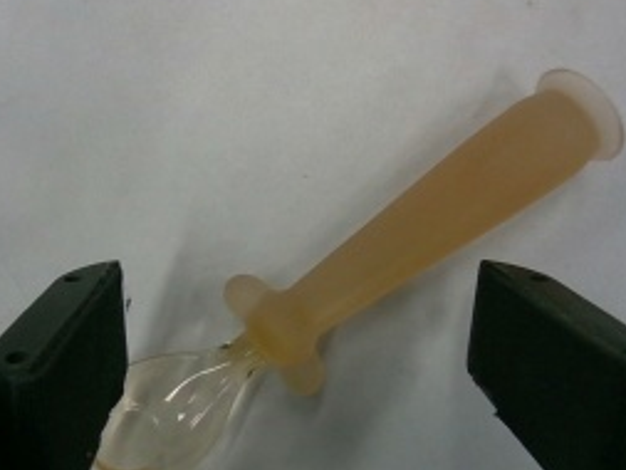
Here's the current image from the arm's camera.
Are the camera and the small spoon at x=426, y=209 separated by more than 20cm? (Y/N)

N

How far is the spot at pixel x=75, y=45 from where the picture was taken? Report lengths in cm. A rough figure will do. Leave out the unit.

12

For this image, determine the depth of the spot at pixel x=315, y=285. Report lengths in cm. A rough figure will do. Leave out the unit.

11

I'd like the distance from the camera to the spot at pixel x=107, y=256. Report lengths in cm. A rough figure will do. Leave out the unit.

12

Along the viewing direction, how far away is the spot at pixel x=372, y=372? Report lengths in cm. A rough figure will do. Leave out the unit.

12

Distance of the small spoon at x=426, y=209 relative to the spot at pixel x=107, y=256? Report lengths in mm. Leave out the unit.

70

